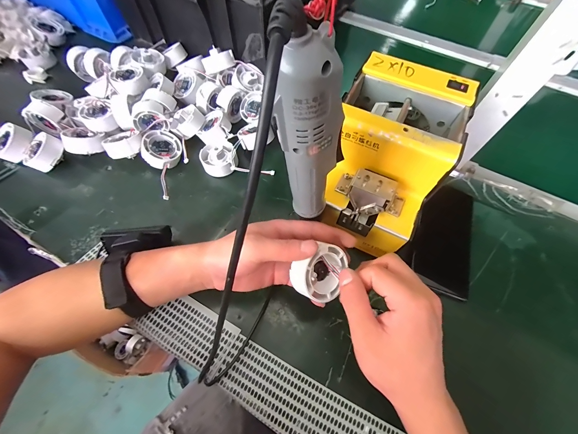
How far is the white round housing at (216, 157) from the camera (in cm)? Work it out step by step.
Edges: (199, 159), (238, 159)
Physical size across the line of sight: about 5.9 cm
Size in the image = 238 - 199 = 39 px
Focal length: about 260 px
Depth = focal length * physical size / size in the image = 260 * 5.9 / 39 = 39.3 cm
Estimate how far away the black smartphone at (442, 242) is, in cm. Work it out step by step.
Edges: (445, 185), (439, 293)
Physical size across the line of sight: about 14.8 cm
Size in the image = sqrt((445 - 439)^2 + (293 - 185)^2) = 108 px
Depth = focal length * physical size / size in the image = 260 * 14.8 / 108 = 35.6 cm
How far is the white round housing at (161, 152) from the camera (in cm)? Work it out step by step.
Edges: (140, 148), (182, 148)
Physical size across the line of sight: about 6.5 cm
Size in the image = 182 - 140 = 42 px
Depth = focal length * physical size / size in the image = 260 * 6.5 / 42 = 40.2 cm
